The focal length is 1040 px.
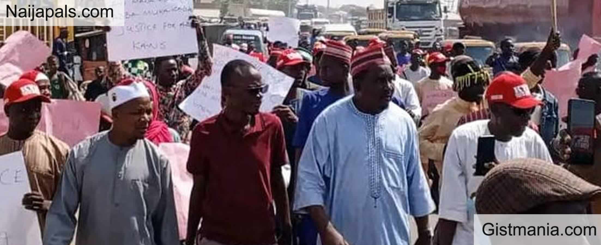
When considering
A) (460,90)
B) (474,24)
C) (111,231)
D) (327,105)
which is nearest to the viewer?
(111,231)

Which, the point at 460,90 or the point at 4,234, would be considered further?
the point at 460,90

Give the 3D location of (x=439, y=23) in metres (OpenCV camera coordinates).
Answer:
(4.76, -3.40, 35.78)

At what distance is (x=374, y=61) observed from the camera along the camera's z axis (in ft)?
15.4

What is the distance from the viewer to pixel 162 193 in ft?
15.1

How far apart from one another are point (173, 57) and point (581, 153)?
11.0 feet

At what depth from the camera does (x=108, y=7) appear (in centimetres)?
695

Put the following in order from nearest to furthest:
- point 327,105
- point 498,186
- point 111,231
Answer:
1. point 498,186
2. point 111,231
3. point 327,105

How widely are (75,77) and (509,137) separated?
15.6m

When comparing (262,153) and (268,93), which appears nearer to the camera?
(262,153)

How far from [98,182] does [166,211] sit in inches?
13.4

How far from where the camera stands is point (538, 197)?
2404 mm

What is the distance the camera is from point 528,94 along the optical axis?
4.61 meters

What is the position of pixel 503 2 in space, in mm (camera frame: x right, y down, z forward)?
(5491, -3248, 28281)

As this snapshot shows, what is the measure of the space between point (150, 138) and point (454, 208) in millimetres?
1733

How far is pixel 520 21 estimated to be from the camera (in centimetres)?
2705

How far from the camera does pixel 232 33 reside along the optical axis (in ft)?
85.1

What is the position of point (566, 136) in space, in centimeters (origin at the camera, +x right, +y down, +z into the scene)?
(140, 7, 551)

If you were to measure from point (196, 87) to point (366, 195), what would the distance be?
2518 mm

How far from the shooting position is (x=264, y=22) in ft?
133

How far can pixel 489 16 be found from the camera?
2955 cm

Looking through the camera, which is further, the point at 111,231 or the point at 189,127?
the point at 189,127

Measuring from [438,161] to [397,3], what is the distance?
101 feet
